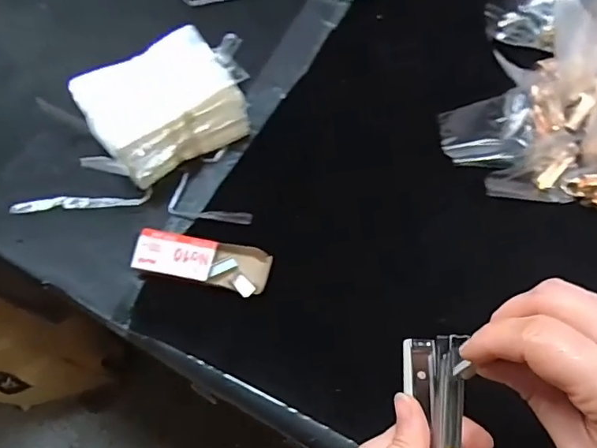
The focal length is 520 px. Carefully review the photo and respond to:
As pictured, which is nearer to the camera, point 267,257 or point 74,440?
point 267,257

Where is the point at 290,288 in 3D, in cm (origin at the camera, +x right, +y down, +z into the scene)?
(-0.4, 4.5, 34.8)

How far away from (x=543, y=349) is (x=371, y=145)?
225 mm

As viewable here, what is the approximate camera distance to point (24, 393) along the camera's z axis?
91.4 centimetres

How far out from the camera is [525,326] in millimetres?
191

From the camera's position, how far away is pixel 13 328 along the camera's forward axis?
2.548ft

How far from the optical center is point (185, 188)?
1.298ft

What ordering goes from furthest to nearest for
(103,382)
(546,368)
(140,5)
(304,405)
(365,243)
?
(103,382), (140,5), (365,243), (304,405), (546,368)

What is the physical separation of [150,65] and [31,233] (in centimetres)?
14.4

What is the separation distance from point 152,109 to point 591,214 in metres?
0.32

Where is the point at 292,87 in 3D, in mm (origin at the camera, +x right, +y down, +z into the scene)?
(-2, -104, 427)

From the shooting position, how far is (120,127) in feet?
1.20

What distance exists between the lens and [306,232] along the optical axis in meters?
0.36

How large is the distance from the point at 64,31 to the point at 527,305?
0.42 meters

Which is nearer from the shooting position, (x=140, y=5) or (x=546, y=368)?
(x=546, y=368)

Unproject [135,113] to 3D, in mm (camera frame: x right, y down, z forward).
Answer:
(-106, -70, 371)

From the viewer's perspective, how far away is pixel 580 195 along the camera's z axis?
367 millimetres

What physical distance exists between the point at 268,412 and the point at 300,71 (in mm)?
265

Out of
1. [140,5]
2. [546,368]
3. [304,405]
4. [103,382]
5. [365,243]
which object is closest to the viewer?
[546,368]

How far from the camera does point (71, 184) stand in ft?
1.30

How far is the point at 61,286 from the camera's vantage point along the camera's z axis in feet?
1.21

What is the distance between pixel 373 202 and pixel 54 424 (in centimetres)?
90.4
